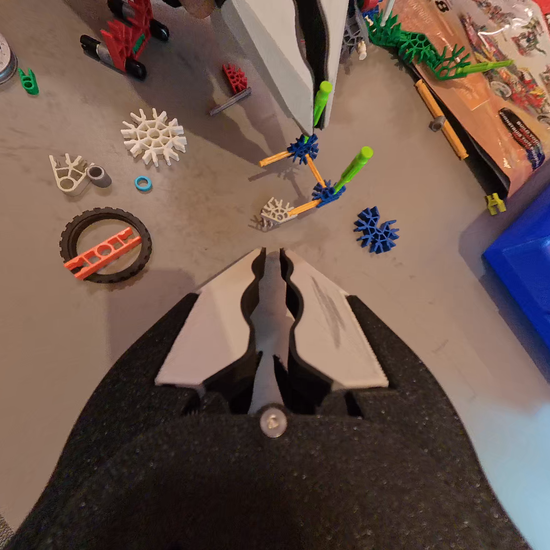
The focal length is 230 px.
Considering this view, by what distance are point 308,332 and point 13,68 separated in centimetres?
22.9

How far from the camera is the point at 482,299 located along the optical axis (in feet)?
0.671

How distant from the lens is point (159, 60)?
0.165 meters

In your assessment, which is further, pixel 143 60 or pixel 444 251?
pixel 444 251

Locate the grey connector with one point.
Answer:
[276,212]

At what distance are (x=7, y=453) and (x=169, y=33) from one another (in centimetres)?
27.6

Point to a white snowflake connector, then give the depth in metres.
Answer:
(153, 137), 0.156 metres

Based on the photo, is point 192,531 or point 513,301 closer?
point 192,531

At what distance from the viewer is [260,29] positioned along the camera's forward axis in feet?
0.304

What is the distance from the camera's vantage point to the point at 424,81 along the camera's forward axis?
22.2 centimetres

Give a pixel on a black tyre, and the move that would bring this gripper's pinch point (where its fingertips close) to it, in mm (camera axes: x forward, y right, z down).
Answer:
[71,230], offset (-24, -114, -10)

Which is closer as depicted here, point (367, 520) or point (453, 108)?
point (367, 520)

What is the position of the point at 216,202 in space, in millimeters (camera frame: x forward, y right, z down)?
(160, -41, -50)

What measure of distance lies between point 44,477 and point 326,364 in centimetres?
15.7

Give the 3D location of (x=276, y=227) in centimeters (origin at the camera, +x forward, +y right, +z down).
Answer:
(16.8, 0.1, -3.5)

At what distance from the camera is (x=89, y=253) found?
0.418 ft

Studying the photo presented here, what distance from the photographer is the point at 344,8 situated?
0.341 ft

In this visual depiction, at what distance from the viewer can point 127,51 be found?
150 millimetres

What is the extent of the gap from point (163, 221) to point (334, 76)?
0.125 meters

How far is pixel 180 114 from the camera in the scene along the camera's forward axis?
0.163m
